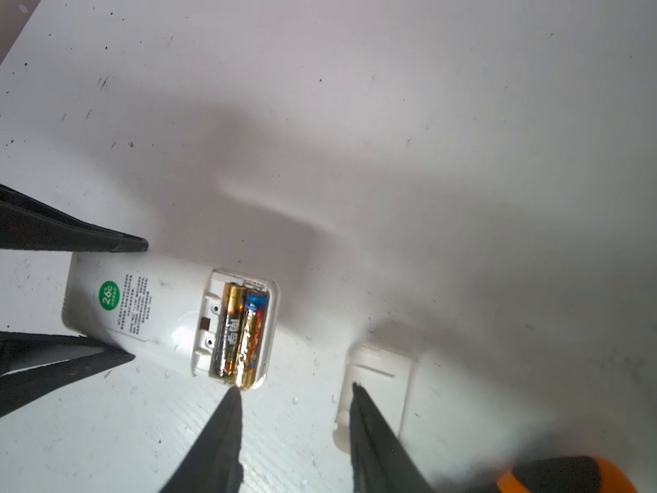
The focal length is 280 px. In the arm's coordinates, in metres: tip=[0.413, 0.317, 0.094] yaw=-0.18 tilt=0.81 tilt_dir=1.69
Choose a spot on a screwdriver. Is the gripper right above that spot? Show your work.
Screwdriver: pixel (564, 475)
Spot straight below the gripper: (334, 369)
Error right in the image ≈ 0.104 m
Error up in the image ≈ -0.037 m
Image right, in the arm's axes = (cos(yaw), sin(yaw)) = (cos(-0.18), sin(-0.18)) = (0.984, -0.179)
Image up, in the arm's axes = (-sin(yaw), cos(yaw)) = (0.179, 0.984)
Move = error right × image right + error up × image up = 0.104 × (0.984, -0.179) + (-0.037) × (0.179, 0.984) = (0.096, -0.055) m
Goal = tip + move = (0.413, 0.317) + (0.096, -0.055) = (0.509, 0.262) m
Distance to move = √(0.096² + (-0.055)²) = 0.111 m
Lined up (within 0.02 m)? 0.111 ≥ 0.02, so no
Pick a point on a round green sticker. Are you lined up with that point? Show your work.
Round green sticker: pixel (110, 291)
Spot straight below the gripper: (334, 369)
Error right in the image ≈ -0.108 m
Error up in the image ≈ 0.041 m
Image right, in the arm's axes = (cos(yaw), sin(yaw)) = (cos(-0.18), sin(-0.18)) = (0.984, -0.179)
Image up, in the arm's axes = (-sin(yaw), cos(yaw)) = (0.179, 0.984)
Move = error right × image right + error up × image up = -0.108 × (0.984, -0.179) + 0.041 × (0.179, 0.984) = (-0.099, 0.060) m
Goal = tip + move = (0.413, 0.317) + (-0.099, 0.060) = (0.314, 0.377) m
Distance to move = √((-0.099)² + 0.060²) = 0.116 m
Lined up (within 0.02 m)? 0.116 ≥ 0.02, so no
